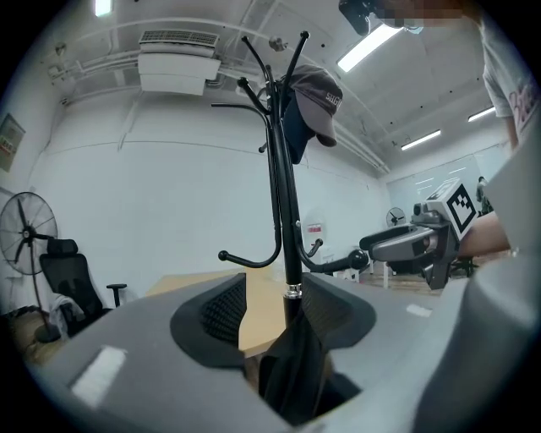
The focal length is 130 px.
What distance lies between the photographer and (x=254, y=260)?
1312mm

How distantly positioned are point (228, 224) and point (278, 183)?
1125 millimetres

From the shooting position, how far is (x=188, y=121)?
1211 mm

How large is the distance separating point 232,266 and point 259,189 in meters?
0.921

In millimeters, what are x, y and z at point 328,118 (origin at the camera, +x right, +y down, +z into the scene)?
(137, -228, 248)

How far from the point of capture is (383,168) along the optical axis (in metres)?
3.225

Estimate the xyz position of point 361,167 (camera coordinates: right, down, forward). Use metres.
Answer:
(2.677, -1.397, 3.201)

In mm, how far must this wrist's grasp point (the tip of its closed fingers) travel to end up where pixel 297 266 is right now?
120

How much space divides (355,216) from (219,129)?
2.933 meters

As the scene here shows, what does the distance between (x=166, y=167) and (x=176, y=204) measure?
1.355 feet

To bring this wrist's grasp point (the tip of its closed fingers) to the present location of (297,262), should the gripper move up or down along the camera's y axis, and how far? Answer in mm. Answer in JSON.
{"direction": "down", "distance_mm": 33}

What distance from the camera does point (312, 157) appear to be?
211.2cm

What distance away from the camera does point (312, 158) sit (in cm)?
210.7

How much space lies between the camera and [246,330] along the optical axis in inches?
13.72

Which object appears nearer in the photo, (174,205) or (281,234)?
(281,234)

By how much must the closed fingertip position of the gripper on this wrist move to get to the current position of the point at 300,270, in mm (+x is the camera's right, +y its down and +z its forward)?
(45, 48, 107)

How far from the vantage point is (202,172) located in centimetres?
122.8

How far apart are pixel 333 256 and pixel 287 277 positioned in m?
1.554

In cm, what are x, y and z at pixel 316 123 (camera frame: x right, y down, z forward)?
(10.1, -20.2, 23.9)

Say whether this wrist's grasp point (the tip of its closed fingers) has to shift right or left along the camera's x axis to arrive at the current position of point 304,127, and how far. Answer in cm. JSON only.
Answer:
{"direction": "right", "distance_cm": 6.6}

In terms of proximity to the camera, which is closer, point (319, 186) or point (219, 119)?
point (219, 119)

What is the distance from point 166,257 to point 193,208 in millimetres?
529

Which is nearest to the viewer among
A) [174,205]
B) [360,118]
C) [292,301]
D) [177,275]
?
[292,301]

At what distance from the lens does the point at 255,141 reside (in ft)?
5.309

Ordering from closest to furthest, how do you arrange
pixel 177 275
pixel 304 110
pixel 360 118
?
pixel 304 110, pixel 177 275, pixel 360 118

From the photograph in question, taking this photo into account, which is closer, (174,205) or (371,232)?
(174,205)

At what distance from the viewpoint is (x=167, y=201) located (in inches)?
40.19
